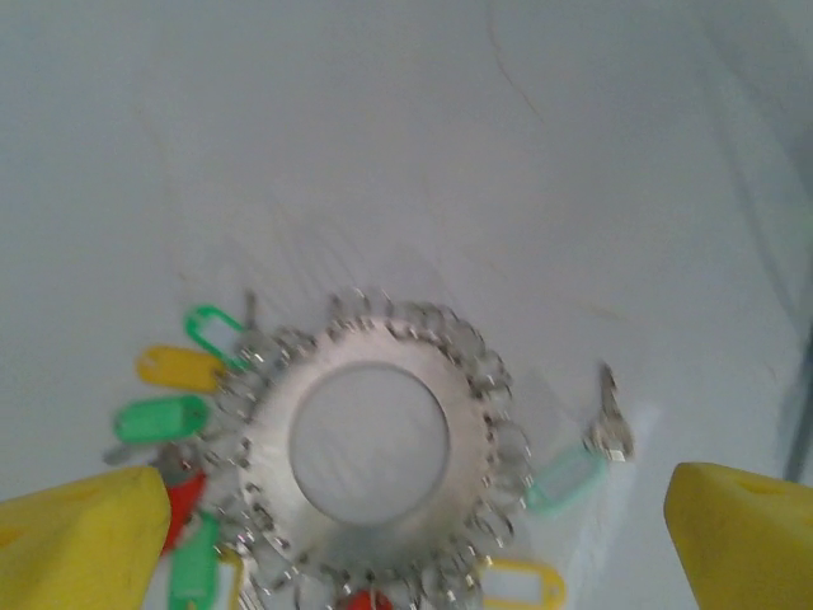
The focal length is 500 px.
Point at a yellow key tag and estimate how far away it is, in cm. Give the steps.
Position in the image: (165, 365)
Endpoints: (136, 361), (218, 374)
Size in pixels = sqrt((218 - 136)^2 + (374 - 361)^2) = 83 px
Real size ≈ 4.6 cm
Depth = focal length * real size / size in pixels = 500 * 4.6 / 83 = 27.7 cm
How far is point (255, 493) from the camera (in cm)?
25.8
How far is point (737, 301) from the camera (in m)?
0.318
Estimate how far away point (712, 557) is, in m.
0.081
